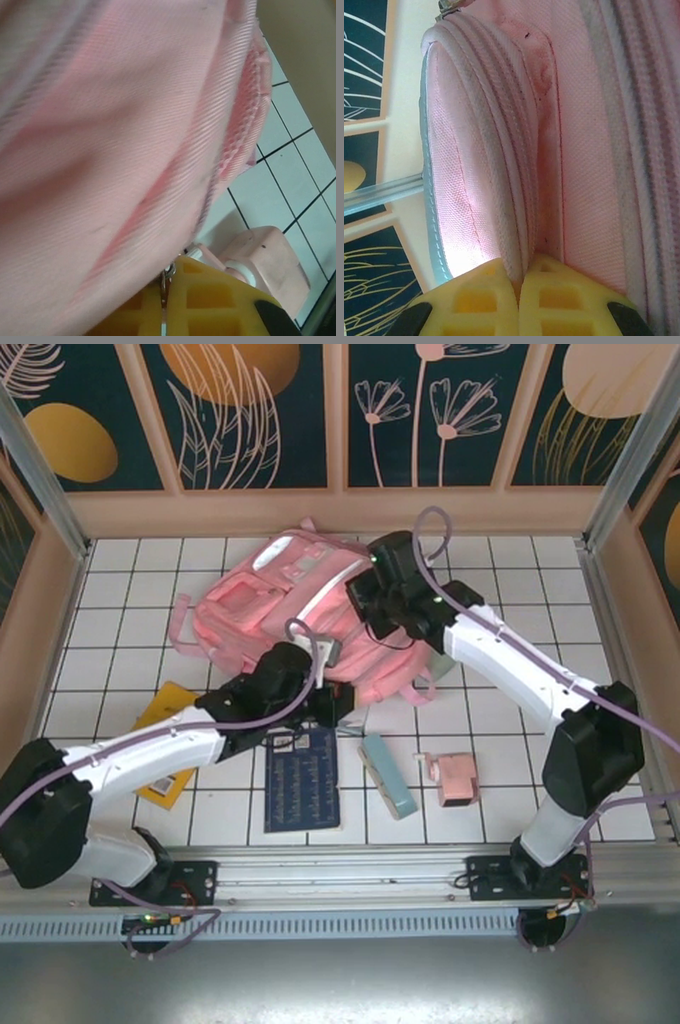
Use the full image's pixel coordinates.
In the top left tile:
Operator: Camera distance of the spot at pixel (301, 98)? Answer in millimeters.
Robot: 606mm
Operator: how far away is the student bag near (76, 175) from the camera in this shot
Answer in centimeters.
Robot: 5.4cm
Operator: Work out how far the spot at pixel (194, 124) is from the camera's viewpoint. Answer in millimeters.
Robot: 68mm
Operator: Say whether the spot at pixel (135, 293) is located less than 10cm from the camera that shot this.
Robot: yes
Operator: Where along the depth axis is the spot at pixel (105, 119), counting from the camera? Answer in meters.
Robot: 0.060m
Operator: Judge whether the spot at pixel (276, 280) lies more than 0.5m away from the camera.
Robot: no
